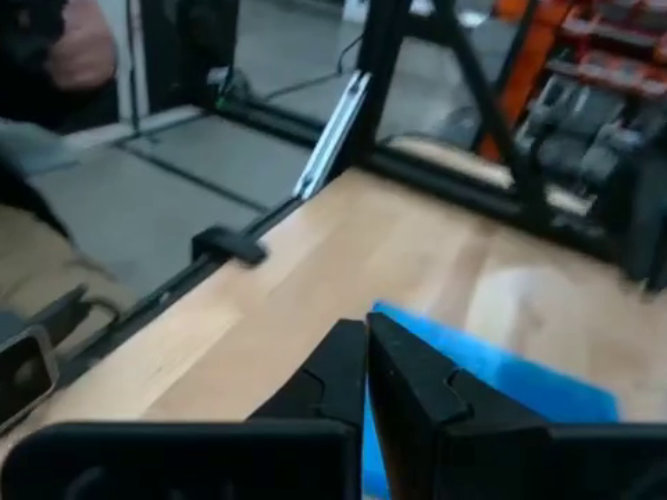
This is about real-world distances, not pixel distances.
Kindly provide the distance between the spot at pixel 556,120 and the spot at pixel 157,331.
The straight-line distance between the spot at pixel 556,120 and the spot at pixel 157,331 is 30 cm.
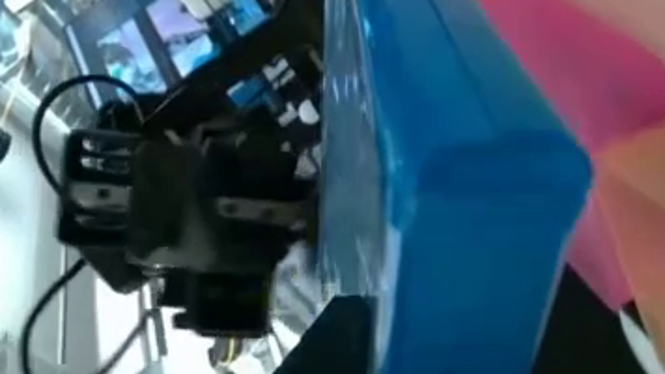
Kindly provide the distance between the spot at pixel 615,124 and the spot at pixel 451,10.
The straight-line distance between the spot at pixel 615,124 and the spot at pixel 451,10 is 35 cm.
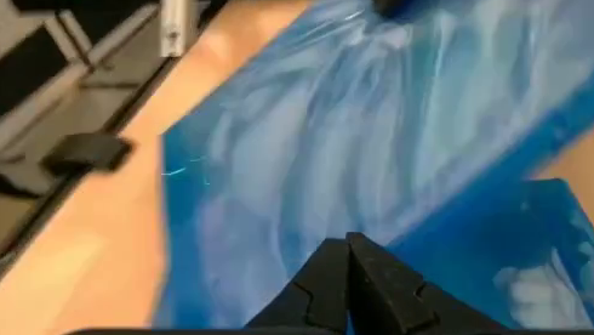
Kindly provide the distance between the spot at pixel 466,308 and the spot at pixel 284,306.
The straight-line distance between the spot at pixel 466,308 and the spot at pixel 284,306 is 3 cm.
